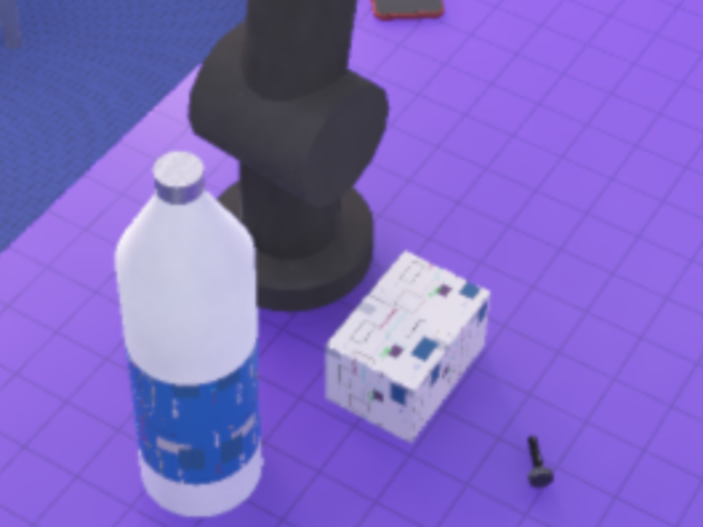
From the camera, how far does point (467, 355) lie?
1.325 m

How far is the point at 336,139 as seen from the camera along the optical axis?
4.133 ft

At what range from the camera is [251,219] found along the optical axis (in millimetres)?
1351

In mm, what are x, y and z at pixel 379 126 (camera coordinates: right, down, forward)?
(21, -104, 1305)

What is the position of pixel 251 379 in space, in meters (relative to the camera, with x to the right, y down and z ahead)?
(-0.067, 0.078, 1.172)

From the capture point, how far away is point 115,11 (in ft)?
9.605

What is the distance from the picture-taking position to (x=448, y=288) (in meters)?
1.307

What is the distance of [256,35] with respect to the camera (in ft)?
4.019

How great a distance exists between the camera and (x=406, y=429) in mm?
1285

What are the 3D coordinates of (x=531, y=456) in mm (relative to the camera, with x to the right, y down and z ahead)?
(133, 143, 1276)

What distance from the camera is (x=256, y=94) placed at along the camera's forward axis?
1253 mm

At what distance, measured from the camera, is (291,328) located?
1365mm
